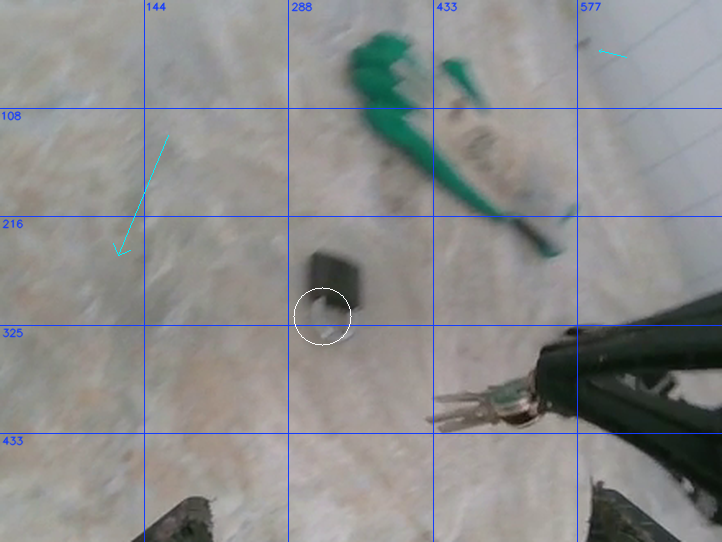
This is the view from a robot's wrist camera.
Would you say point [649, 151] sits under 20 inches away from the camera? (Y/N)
N.
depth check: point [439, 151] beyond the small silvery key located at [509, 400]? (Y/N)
Y.
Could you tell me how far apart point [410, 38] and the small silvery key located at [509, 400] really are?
Approximately 15.8 inches.
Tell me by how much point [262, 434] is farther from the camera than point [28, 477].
It's 2.5 inches farther away.
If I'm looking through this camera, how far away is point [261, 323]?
13.2 inches or so.
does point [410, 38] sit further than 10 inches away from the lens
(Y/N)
Y.
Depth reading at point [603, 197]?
About 24.7 inches from the camera.
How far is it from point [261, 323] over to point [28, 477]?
Looks like 5.0 inches.
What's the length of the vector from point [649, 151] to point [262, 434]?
Looks like 25.7 inches.
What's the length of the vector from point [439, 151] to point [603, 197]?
Around 9.7 inches.
